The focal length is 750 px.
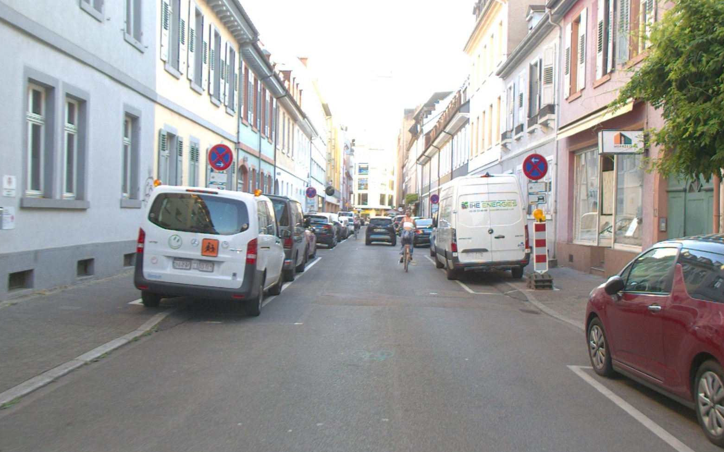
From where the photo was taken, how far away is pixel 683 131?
389 inches

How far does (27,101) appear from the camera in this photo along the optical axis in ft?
38.2

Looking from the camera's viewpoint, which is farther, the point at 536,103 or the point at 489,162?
the point at 489,162

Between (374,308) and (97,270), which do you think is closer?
(374,308)

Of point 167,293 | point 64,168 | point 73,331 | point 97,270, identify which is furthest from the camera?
point 97,270

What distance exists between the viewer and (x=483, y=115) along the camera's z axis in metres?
42.5

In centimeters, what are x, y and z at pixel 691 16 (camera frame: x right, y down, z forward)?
(393, -238, 894)

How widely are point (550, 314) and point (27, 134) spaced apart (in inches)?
375

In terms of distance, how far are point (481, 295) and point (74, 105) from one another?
9255 millimetres

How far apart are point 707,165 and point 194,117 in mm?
15946

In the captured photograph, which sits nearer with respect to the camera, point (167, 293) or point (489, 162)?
point (167, 293)

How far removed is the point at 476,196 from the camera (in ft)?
60.9

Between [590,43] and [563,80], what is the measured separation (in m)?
3.05

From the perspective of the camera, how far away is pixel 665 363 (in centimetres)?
648

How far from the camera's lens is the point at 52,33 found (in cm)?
1245

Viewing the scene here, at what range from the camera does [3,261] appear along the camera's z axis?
430 inches

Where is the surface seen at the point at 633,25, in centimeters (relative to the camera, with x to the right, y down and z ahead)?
(328, -232, 907)

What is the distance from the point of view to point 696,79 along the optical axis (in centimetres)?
909

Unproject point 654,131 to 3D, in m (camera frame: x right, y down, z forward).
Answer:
(4.17, -1.29, 10.72)

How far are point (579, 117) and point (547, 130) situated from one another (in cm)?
424

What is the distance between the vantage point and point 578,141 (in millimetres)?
22305

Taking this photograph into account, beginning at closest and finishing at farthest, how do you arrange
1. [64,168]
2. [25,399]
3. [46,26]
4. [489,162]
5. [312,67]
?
[25,399] < [46,26] < [64,168] < [489,162] < [312,67]

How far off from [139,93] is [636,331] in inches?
529
